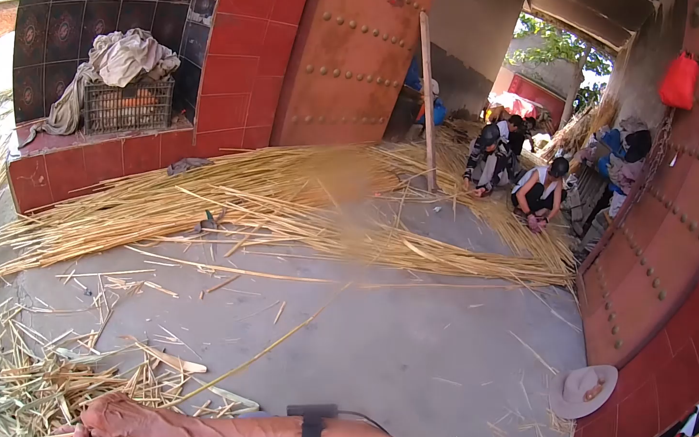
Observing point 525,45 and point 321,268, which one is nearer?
point 321,268

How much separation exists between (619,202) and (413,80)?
183.6 cm

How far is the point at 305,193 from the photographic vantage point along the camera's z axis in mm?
1451

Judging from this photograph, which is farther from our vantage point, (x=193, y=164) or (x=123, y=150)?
(x=193, y=164)

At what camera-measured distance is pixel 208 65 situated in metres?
1.039

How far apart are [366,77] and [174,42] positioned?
3.970 feet

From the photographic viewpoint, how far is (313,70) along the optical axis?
1.518 m

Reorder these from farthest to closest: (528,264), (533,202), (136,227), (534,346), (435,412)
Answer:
(533,202) → (528,264) → (534,346) → (136,227) → (435,412)

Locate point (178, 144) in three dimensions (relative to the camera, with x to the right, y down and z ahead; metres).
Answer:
(-0.786, -0.315, 1.161)

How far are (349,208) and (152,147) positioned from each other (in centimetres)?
99.7

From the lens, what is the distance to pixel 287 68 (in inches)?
55.45

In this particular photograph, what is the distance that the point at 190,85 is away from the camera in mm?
1087

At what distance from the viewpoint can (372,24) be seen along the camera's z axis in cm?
151.2

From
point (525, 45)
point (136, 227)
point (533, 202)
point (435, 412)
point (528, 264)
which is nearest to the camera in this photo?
point (435, 412)

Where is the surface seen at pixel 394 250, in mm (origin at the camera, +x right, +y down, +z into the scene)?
(208, 148, 1353)

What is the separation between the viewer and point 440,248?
1.452 meters

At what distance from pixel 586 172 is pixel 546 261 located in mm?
1381

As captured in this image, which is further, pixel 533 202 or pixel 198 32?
pixel 533 202

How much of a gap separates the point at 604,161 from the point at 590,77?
2810 millimetres

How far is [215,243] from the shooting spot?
1078mm

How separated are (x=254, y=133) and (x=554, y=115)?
19.755ft

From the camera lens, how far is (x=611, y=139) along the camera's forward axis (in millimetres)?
1594

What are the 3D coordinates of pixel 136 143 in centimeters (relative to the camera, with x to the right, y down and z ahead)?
(-90.6, -28.8, 98.9)
